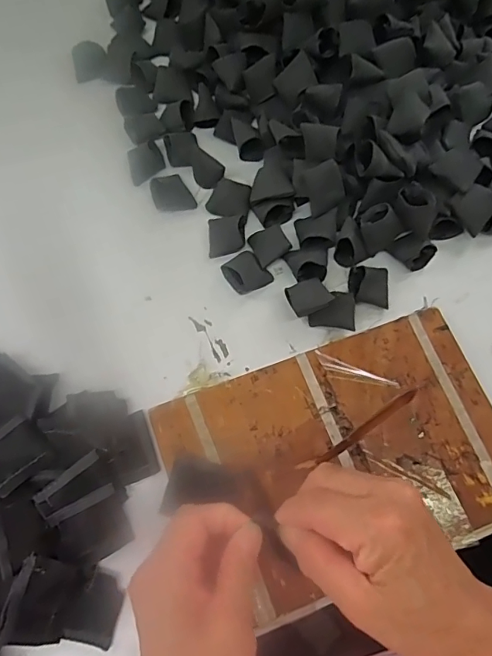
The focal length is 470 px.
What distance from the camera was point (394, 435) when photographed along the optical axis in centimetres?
38.8

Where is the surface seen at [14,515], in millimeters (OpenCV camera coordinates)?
(-167, 135, 338)

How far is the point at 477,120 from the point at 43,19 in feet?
1.723

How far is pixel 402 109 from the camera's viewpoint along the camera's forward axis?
0.437m

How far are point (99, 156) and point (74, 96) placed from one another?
8.7 centimetres

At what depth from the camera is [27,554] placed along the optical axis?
330mm

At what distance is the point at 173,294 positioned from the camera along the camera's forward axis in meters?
0.445

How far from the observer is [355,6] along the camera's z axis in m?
0.495

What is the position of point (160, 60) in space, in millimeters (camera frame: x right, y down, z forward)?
(-99, -310, 542)

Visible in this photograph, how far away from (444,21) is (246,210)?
0.996 feet

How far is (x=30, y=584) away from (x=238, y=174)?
0.390m

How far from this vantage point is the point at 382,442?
38.7 centimetres

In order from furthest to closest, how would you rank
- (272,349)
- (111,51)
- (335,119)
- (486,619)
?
(111,51) → (335,119) → (272,349) → (486,619)

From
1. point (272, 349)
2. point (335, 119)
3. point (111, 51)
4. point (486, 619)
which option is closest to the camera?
point (486, 619)

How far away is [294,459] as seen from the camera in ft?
1.242

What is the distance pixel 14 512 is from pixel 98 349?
0.145 m

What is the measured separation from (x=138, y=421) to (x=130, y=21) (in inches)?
18.00

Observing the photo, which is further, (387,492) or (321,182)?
(321,182)

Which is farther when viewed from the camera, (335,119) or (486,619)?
(335,119)

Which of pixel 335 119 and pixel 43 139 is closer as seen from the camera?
pixel 335 119

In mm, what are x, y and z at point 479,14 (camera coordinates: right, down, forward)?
(270, -362, 541)

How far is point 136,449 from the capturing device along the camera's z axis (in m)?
0.386

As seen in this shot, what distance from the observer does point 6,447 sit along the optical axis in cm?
35.9
